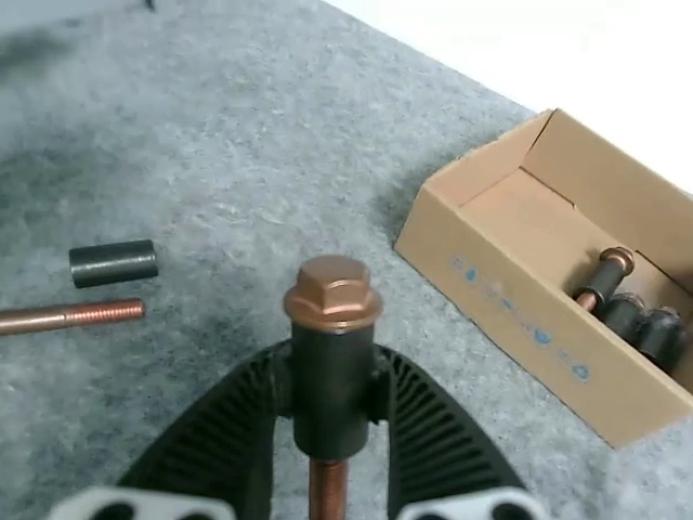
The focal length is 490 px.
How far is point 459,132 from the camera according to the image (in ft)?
1.261

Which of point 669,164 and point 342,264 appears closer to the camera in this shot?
point 342,264

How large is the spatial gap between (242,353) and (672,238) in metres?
0.278

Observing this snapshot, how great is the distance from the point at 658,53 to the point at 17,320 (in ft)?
1.448

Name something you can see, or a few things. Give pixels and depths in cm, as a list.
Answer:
- loose copper bolt (70, 319): 20.3 cm
- loose black sleeve (114, 262): 21.7 cm

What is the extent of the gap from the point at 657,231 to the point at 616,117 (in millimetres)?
136

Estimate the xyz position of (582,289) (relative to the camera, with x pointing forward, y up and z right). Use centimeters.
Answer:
(28.3, -1.7, 12.9)

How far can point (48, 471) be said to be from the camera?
16.9 centimetres

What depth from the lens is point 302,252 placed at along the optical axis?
0.262 metres

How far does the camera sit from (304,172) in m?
0.305

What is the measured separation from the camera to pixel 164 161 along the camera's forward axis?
278 millimetres

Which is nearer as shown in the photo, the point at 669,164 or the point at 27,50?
the point at 27,50

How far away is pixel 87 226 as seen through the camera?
237 mm

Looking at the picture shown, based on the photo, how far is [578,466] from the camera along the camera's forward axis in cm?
22.4

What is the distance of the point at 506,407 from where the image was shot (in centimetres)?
23.3

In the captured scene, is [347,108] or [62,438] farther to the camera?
[347,108]

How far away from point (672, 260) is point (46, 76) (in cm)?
41.4

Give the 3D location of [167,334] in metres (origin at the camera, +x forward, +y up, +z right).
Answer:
(0.213, -0.032, -0.083)
